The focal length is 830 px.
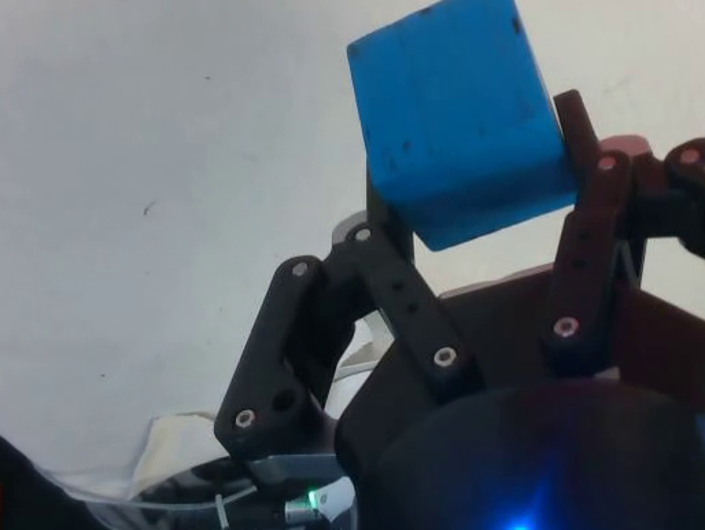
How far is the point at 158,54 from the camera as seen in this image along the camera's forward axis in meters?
0.446

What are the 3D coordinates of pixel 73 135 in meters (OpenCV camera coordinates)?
(-0.160, -0.074, 0.485)

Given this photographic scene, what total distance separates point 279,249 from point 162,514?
466mm

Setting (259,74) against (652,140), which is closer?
(259,74)

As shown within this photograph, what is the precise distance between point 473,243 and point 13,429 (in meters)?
0.449

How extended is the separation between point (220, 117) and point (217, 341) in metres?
0.244

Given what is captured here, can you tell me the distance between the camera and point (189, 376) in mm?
715

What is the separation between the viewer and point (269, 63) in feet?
1.503

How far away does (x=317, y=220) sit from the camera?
0.568 metres

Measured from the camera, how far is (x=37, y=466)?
81.7cm

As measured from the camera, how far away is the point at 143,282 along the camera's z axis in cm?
60.3

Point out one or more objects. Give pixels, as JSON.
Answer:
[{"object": "large blue block", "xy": [460, 109]}]

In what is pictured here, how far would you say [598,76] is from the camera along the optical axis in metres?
0.492

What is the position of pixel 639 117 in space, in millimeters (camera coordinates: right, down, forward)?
(180, -92, 522)

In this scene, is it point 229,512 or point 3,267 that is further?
point 229,512

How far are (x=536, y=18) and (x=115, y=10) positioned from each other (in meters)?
0.220

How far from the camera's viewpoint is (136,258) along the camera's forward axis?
581mm

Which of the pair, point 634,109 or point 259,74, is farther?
point 634,109
